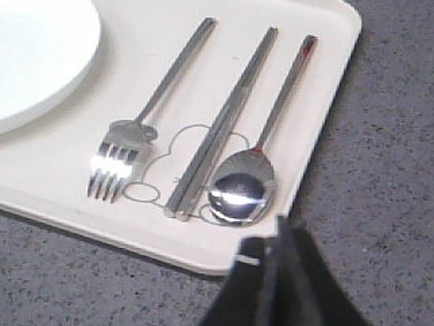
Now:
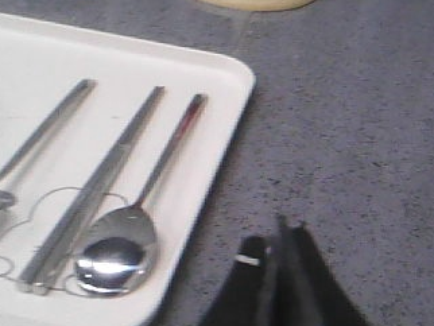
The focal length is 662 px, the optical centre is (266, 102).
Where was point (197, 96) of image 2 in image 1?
[308, 38]
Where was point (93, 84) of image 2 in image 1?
[215, 23]
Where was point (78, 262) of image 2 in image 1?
[211, 193]
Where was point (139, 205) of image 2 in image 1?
[259, 147]
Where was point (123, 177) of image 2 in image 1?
[244, 117]
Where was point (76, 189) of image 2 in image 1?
[205, 127]
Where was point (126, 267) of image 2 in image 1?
[250, 200]
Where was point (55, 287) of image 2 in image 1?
[194, 214]
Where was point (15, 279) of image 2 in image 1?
[162, 206]
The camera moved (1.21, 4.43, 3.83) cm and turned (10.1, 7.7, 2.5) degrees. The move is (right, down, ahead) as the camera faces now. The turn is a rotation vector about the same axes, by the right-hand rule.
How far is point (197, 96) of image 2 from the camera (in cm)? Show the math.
Match in image 1: (308, 38)
Lens distortion: small
Without the rotation = (308, 38) rotated by (-10.1, -7.7, -2.5) degrees = (218, 155)
Parallax in y = 155 - 96 = 59 px
Pixels from centre = 155 - 102 = 53 px
Depth = (focal length · move down - pixels from centre · move ahead) / parallax = (662 · 4.43 - 53 · 3.83) / 59 = (2932.66 - 202.99) / 59 = 2729.67 / 59 = 46.3 cm
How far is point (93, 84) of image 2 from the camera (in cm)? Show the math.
Match in image 1: (215, 23)
Lens distortion: small
Without the rotation = (215, 23) rotated by (-10.1, -7.7, -2.5) degrees = (123, 144)
Parallax in y = 144 - 84 = 60 px
Pixels from centre = 144 - 102 = 42 px
Depth = (focal length · move down - pixels from centre · move ahead) / parallax = (662 · 4.43 - 42 · 3.83) / 60 = (2932.66 - 160.86) / 60 = 2771.8 / 60 = 46.2 cm
